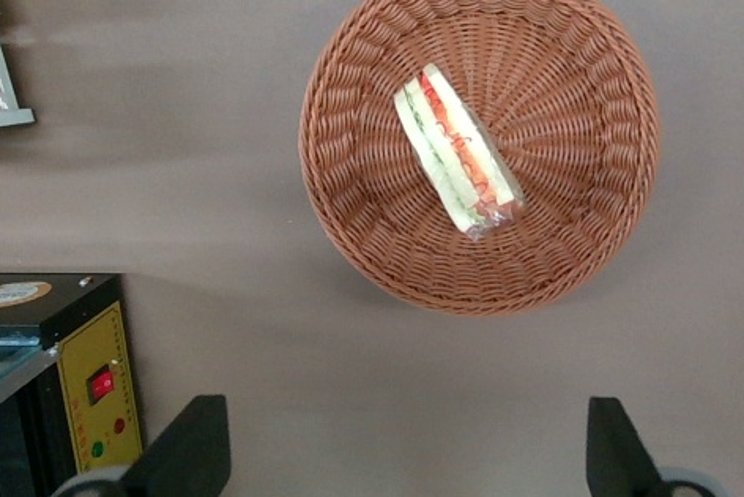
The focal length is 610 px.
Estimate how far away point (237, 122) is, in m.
0.550
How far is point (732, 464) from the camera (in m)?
0.630
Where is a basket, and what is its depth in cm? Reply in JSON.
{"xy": [580, 78], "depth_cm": 52.1}
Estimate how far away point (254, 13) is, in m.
0.526
